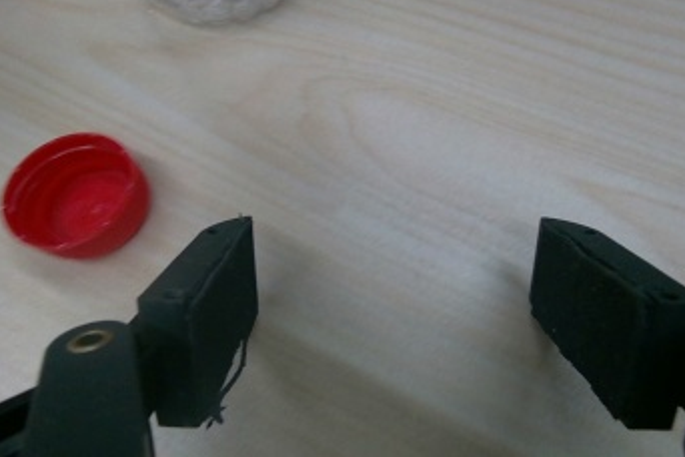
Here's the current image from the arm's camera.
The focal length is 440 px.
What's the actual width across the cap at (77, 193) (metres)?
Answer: approximately 0.032 metres
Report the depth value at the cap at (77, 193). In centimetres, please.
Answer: approximately 11.8 centimetres
